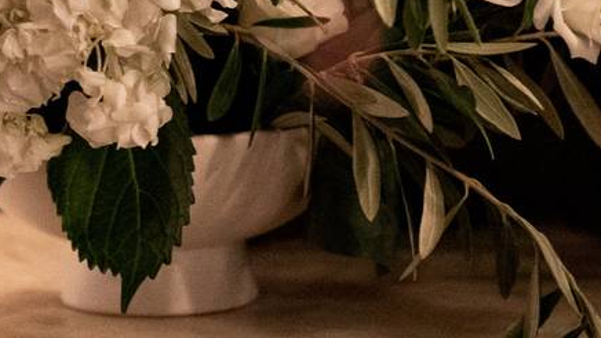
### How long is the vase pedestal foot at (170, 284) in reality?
Approximately 9.1 cm.

